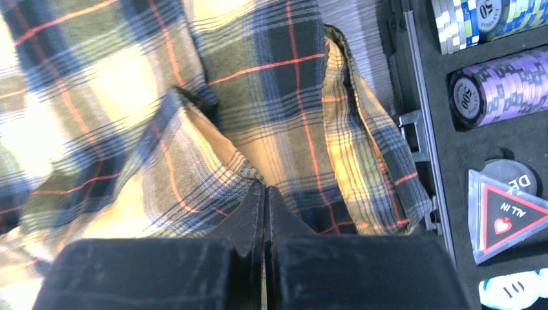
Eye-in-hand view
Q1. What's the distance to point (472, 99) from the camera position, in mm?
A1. 177 mm

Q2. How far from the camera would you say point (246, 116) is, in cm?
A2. 20.4 cm

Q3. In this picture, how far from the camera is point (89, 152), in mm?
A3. 245 mm

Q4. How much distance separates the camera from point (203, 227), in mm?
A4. 180 mm

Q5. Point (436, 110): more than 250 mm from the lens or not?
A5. no

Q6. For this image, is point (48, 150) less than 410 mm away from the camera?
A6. yes

